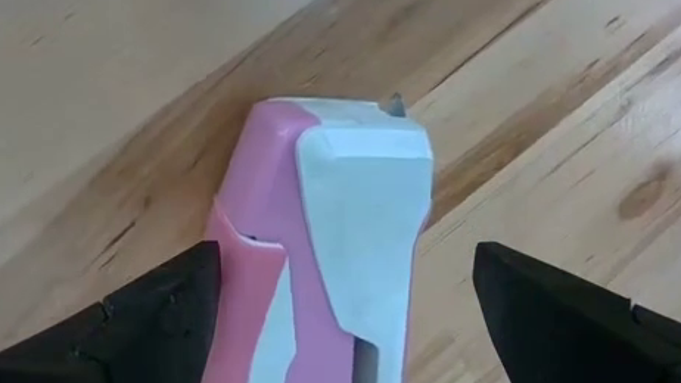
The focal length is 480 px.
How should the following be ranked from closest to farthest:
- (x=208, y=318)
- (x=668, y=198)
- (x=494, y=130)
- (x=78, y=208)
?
(x=208, y=318), (x=78, y=208), (x=494, y=130), (x=668, y=198)

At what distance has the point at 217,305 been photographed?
0.10 meters

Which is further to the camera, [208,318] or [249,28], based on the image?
[249,28]

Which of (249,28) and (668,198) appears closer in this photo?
(249,28)

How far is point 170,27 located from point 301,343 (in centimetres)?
8.2

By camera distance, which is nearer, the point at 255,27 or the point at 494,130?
the point at 255,27

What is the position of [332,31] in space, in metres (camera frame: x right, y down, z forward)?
(-0.002, -0.044, 0.130)

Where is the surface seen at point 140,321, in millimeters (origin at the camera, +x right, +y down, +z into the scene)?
(-28, 19, 66)

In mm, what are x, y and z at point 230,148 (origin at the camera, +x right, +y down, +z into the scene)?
(-30, -12, 129)

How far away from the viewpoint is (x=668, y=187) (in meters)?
0.23

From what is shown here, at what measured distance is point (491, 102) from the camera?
0.17 metres

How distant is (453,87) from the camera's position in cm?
15.6

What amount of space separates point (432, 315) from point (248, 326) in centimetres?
10.4

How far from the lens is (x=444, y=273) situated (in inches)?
7.34

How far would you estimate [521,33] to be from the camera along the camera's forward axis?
0.16m

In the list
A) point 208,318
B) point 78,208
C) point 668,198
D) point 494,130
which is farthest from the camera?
point 668,198

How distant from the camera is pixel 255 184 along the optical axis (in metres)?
0.10

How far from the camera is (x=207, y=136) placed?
12.5 cm

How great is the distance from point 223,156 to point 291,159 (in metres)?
0.04

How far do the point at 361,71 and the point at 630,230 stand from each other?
0.17 metres

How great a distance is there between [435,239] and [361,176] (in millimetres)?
84

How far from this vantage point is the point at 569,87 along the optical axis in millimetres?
180

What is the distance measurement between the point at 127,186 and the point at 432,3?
3.96 inches
